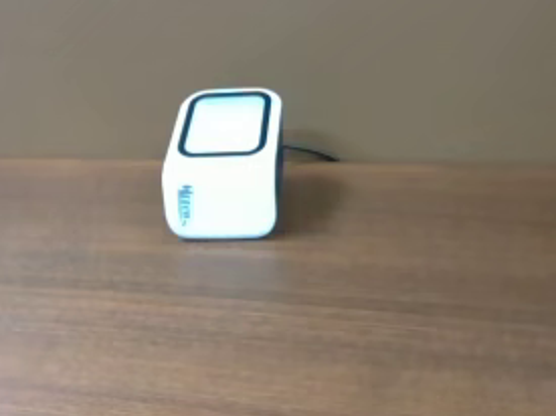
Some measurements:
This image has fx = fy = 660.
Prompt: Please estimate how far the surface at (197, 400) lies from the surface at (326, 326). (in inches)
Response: About 3.7in

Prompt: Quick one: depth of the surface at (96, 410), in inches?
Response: About 14.6in

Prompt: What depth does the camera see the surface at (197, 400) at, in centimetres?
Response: About 37.1cm

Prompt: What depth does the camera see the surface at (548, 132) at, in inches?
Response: About 22.9in

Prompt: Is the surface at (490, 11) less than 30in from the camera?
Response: Yep

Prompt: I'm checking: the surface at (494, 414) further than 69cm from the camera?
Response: Nope

